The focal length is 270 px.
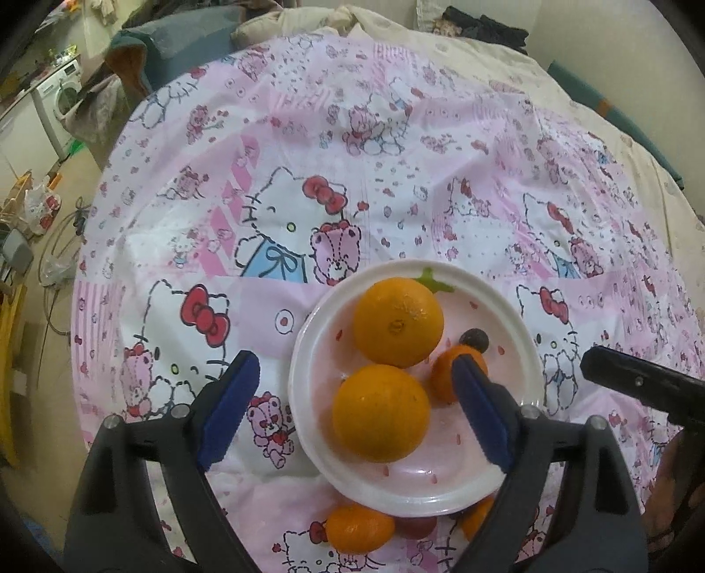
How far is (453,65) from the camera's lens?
0.611 meters

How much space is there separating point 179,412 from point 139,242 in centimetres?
20.2

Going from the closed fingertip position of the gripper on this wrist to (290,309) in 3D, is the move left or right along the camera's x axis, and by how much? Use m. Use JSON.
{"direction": "left", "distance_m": 0.047}

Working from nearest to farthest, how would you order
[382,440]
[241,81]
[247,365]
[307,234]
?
[247,365], [382,440], [307,234], [241,81]

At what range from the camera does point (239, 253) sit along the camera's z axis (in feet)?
0.675

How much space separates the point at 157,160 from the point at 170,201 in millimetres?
72

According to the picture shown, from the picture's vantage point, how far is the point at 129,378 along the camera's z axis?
0.140 metres

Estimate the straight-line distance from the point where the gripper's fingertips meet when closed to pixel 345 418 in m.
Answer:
0.041

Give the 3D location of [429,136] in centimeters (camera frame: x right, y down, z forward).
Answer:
(10.5, -20.5, 33.2)

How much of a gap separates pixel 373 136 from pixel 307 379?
29.5cm

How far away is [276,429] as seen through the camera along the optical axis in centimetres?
15.8

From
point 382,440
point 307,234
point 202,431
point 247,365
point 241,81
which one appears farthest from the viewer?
point 241,81

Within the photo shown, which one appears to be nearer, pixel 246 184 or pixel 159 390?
pixel 159 390

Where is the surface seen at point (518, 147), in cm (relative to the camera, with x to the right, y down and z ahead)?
(26.8, -22.2, 34.5)

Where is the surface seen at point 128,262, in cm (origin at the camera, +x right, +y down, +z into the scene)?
(-20.3, -1.8, 18.0)

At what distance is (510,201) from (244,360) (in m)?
0.358

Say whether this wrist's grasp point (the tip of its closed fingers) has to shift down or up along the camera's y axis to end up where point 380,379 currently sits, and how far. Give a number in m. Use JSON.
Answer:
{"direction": "down", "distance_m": 0.019}

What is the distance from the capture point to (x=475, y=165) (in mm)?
300

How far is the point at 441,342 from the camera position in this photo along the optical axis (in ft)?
0.699

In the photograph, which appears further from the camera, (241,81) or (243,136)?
(241,81)

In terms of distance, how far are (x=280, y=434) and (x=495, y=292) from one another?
0.204 metres

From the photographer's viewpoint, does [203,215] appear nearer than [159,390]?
No

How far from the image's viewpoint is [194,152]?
0.241 m

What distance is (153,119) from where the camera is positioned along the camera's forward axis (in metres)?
0.202

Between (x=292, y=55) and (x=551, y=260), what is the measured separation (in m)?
0.524

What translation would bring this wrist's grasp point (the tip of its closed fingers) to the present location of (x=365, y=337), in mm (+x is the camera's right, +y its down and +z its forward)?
(7, 0, 42)

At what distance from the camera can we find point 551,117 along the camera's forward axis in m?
0.550
